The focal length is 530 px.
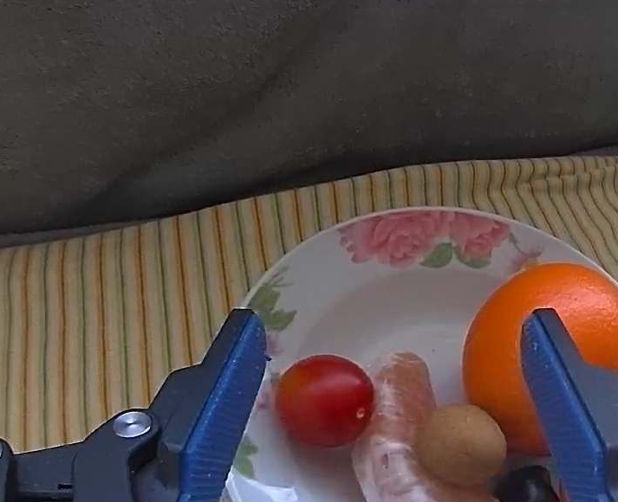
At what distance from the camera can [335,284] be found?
21.7 centimetres

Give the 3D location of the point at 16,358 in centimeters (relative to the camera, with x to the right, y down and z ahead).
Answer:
(-12.9, 5.0, 20.5)

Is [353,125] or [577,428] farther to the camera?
[353,125]

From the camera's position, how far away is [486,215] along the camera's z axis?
230 mm

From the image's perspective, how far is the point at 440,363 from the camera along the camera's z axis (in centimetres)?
21.2

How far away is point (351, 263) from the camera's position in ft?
0.728

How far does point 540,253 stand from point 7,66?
23.4cm

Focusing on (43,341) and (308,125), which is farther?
(308,125)

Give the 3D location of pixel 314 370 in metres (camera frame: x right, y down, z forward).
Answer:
(0.001, 0.039, 0.172)

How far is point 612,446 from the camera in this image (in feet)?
0.224

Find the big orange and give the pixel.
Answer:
(565, 317)

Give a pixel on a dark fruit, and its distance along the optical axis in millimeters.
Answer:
[528, 490], 162 millimeters

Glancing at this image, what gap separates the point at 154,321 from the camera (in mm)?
223

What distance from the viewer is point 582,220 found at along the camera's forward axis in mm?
266

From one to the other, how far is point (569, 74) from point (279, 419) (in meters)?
0.228

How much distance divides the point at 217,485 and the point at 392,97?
199mm

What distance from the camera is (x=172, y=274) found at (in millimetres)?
235

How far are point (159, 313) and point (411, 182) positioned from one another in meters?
0.138

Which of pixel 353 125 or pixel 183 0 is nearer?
pixel 183 0
